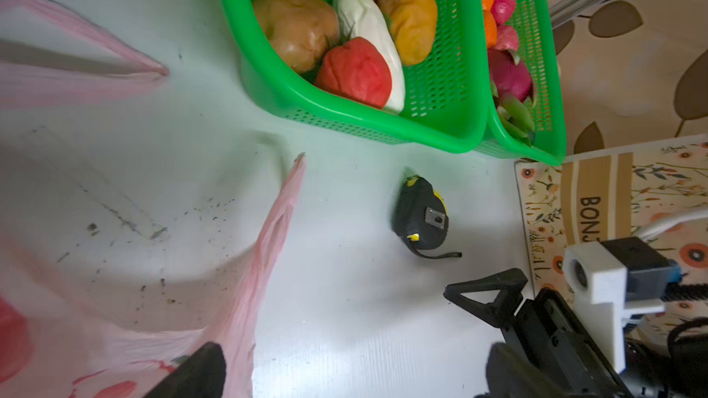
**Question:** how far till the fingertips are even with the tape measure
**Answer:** Approx. 20.2 cm

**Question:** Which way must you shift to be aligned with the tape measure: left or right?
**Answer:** Right

